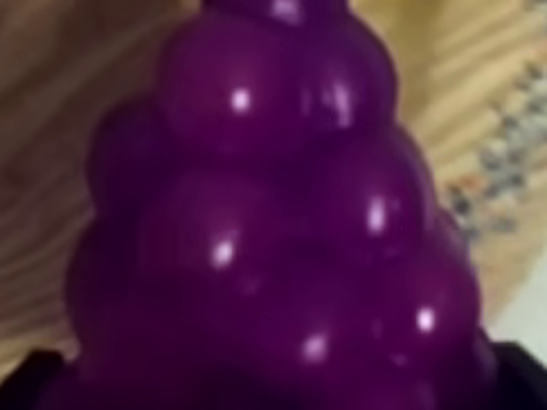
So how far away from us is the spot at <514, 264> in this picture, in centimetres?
approximately 24.8 centimetres
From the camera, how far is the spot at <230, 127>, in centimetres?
approximately 10.6 centimetres
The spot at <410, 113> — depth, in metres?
approximately 0.235 metres
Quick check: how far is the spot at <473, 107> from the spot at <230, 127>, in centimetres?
approximately 14.4 centimetres
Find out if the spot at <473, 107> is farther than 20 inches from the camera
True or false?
false
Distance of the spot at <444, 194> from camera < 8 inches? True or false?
false
